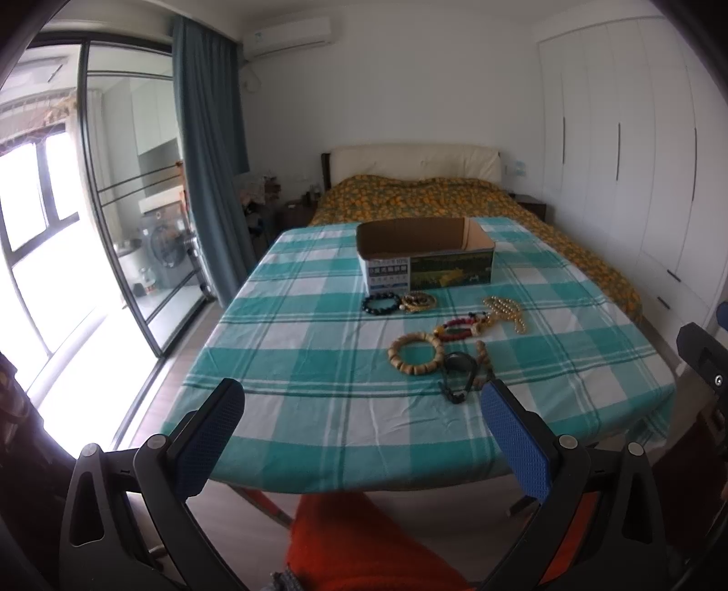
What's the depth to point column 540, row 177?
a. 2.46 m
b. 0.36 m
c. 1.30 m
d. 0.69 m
a
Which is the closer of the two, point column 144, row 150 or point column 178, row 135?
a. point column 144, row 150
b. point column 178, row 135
b
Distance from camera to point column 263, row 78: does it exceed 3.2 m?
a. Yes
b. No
b
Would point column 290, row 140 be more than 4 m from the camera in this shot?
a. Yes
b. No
b
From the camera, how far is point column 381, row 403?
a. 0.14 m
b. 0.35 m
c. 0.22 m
b
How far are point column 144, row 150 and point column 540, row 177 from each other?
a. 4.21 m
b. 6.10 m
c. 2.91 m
a
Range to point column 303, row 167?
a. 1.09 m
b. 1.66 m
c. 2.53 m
c
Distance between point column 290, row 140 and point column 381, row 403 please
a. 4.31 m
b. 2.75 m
b
